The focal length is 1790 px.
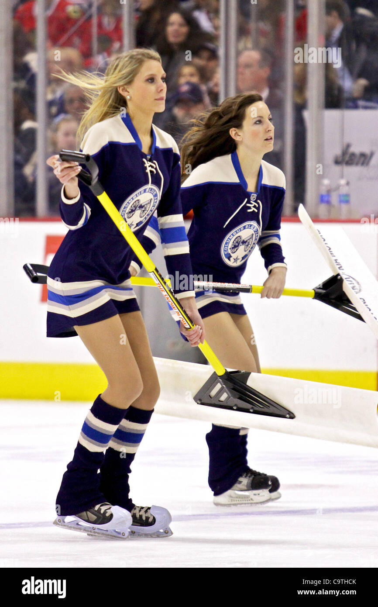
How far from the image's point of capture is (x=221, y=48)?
12430mm

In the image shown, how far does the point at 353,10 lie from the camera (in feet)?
38.0

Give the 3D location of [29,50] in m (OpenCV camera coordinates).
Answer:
(-1.04, -1.65, 11.66)

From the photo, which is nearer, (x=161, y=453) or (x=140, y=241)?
(x=140, y=241)

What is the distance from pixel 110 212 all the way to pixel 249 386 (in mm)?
1185

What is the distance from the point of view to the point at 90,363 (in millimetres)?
9969

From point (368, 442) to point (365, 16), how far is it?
7.00 metres

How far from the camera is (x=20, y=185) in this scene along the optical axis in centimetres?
1175

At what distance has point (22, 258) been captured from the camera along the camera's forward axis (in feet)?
33.3

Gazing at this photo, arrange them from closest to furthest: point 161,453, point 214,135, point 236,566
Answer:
1. point 236,566
2. point 214,135
3. point 161,453

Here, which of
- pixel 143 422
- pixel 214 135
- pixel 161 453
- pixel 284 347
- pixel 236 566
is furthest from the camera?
pixel 284 347

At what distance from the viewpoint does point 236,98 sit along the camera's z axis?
5.80 meters

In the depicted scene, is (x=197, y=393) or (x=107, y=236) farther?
(x=197, y=393)

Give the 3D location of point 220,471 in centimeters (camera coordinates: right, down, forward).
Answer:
(10, 53, 561)

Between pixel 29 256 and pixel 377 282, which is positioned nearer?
pixel 377 282

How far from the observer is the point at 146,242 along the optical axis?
204 inches

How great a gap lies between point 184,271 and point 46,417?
4.37 meters

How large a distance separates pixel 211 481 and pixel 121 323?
4.16 feet

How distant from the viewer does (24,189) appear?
11766 millimetres

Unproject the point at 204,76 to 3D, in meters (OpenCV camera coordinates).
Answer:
(0.11, -1.58, 12.45)

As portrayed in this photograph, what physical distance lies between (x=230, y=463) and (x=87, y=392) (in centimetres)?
443

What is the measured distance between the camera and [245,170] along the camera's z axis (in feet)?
18.4
